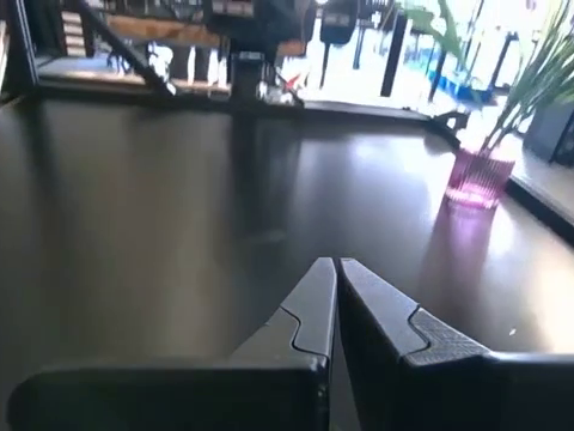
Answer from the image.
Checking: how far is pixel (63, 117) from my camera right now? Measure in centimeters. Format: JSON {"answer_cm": 60.8}
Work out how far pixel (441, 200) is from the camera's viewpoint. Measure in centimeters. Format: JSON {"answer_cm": 47.7}
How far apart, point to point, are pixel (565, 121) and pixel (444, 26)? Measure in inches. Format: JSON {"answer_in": 128.2}
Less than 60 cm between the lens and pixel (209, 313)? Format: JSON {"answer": true}
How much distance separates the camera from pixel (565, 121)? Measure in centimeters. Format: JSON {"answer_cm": 291.7}
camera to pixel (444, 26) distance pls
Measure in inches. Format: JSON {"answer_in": 16.4}
